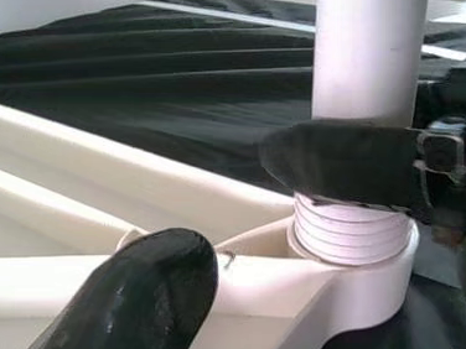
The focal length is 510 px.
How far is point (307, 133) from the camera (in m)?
0.163
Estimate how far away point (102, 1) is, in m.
0.843
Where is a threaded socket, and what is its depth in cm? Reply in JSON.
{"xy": [353, 238], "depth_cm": 19.3}
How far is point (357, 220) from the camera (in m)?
0.186
